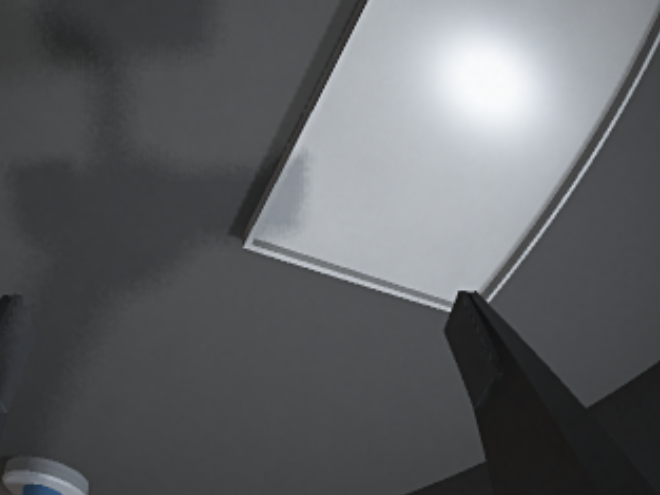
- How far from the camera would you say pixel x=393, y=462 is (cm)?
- 44.6 centimeters.
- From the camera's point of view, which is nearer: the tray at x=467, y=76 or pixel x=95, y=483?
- The tray at x=467, y=76.
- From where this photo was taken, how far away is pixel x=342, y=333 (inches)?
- 12.3 inches.
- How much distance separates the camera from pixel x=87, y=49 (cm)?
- 17.7 centimeters.
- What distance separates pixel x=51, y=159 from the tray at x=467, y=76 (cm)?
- 21.2 centimeters.
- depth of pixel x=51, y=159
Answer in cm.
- 20.3 centimeters.
